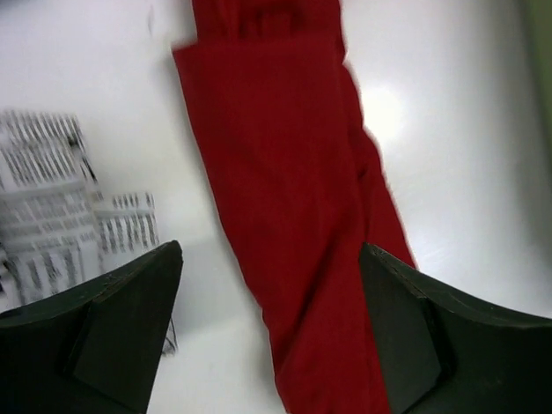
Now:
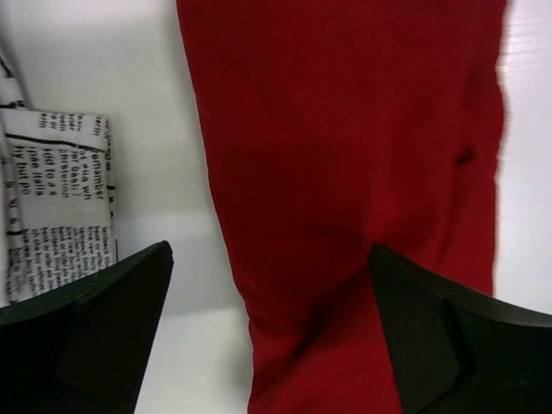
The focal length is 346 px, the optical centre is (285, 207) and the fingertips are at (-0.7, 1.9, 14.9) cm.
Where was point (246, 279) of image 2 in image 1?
[252, 276]
